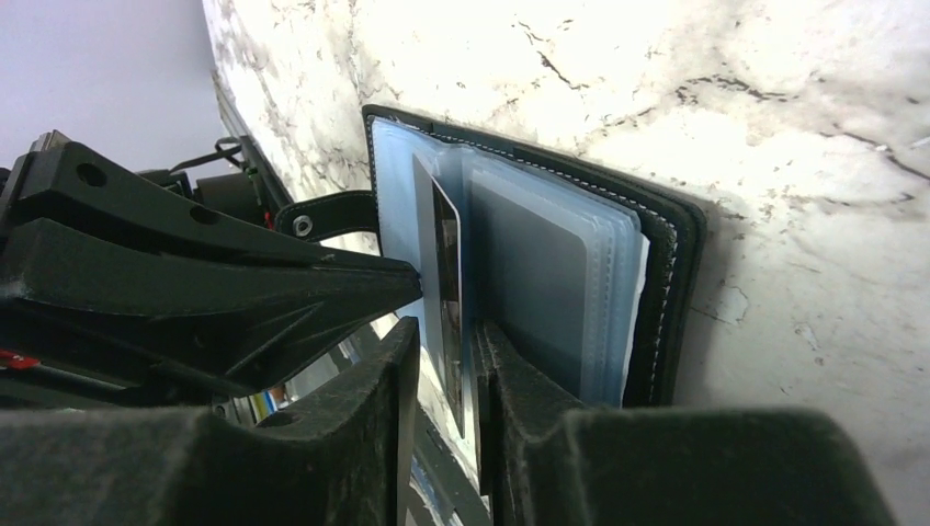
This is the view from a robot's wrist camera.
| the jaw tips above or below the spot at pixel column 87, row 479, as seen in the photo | above |
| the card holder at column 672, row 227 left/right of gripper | right |
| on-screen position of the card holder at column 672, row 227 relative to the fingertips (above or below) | above |
